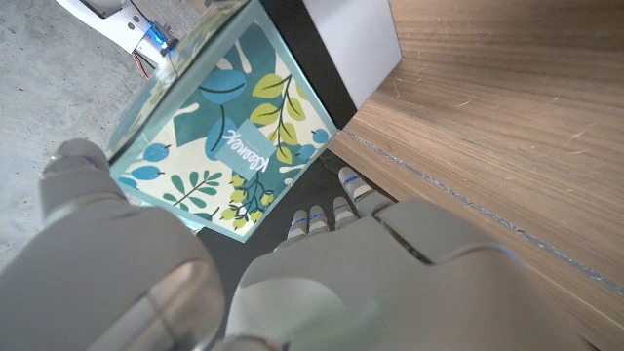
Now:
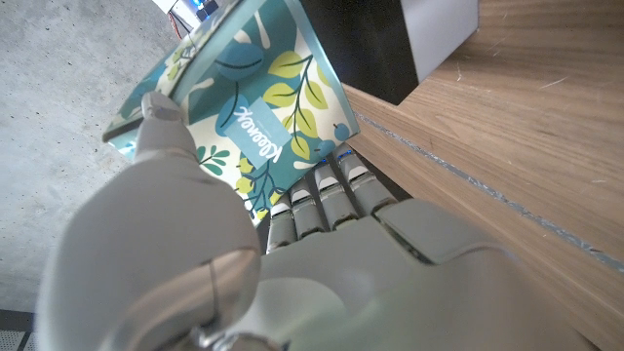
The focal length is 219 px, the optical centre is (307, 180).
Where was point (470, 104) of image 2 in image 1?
[411, 116]
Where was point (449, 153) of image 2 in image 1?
[405, 155]
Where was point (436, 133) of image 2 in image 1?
[391, 138]
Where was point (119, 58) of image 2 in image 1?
[77, 79]
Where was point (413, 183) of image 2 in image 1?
[382, 179]
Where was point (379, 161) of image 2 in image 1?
[352, 160]
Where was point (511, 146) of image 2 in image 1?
[447, 150]
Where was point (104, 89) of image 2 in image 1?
[64, 112]
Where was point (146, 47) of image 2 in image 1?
[106, 65]
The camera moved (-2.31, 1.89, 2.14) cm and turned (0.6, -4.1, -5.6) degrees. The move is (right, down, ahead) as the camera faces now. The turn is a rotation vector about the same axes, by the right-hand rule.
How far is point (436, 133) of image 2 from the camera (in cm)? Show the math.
In image 1: (391, 138)
Lens distortion: small
Corrected for the turn = (391, 138) rotated by (-0.6, 4.1, 5.6) degrees = (413, 149)
Disparity in x = 413 - 436 = -23 px
Pixels from centre = 413 - 307 = 106 px
Depth = (focal length * move right - pixels from centre * move ahead) / disparity = (219 * (-2.31) - 106 * 2.14) / (-23) = (-505.89 - 226.84) / (-23) = -732.73 / (-23) = 31.9 cm
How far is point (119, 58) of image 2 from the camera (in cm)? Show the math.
In image 1: (77, 79)
Lens distortion: small, but non-square pixels can throw off triangulation
Depth by eye ≈ 73.4 cm
